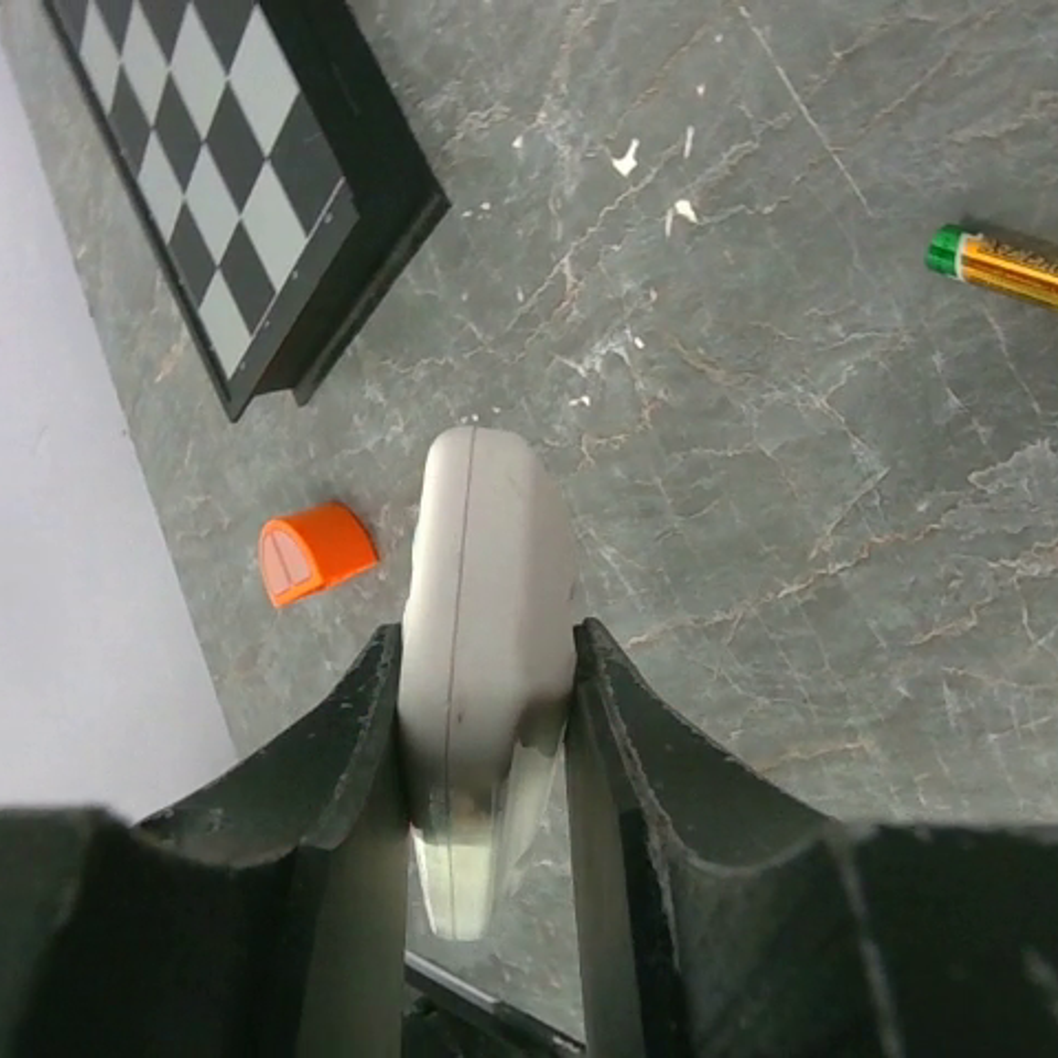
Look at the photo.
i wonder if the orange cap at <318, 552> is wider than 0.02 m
yes
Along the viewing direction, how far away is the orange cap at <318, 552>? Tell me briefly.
I'd estimate 0.434 m.
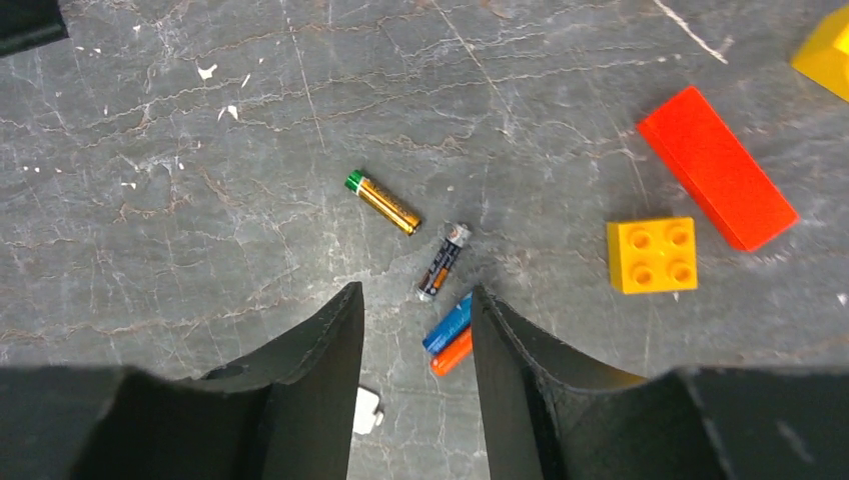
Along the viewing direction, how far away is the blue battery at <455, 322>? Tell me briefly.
I'd estimate 0.213 m.
